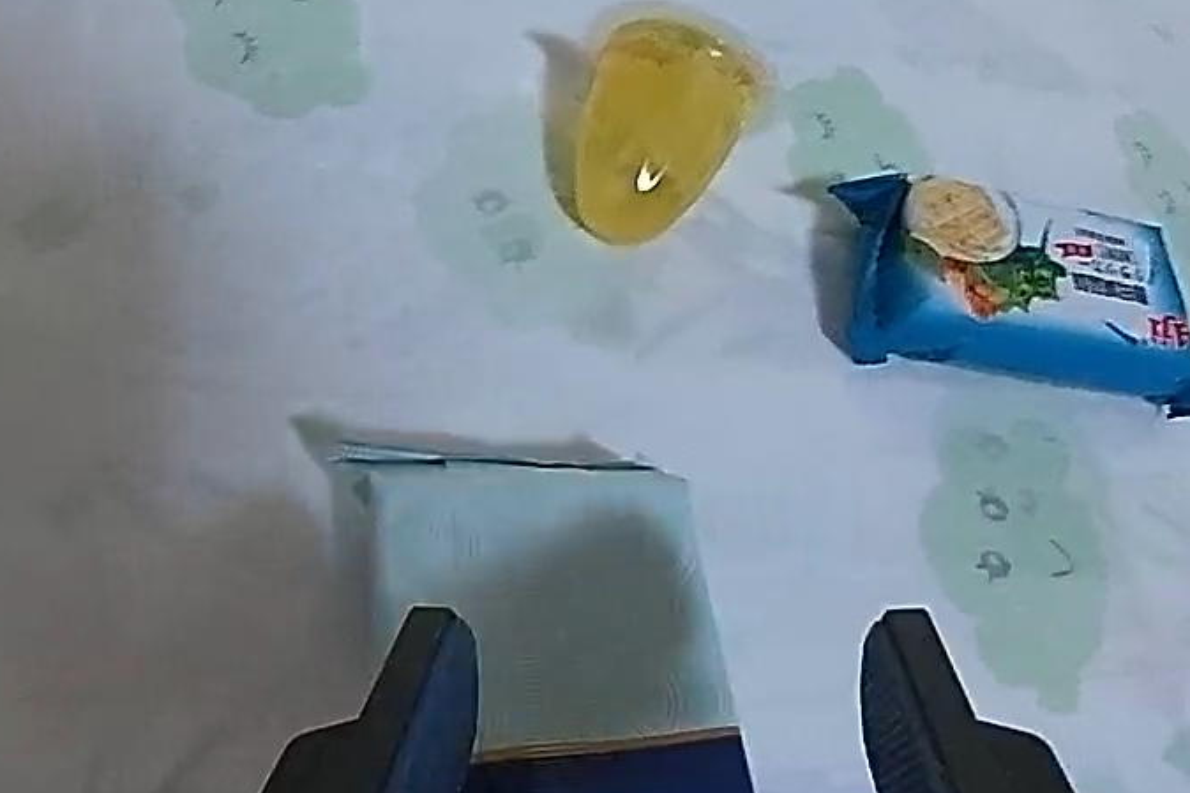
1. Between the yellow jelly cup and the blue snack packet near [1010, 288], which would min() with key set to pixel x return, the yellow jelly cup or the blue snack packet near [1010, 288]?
the yellow jelly cup
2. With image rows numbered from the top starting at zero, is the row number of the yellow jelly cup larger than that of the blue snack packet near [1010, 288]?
no
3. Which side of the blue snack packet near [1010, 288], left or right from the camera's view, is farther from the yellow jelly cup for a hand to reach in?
right
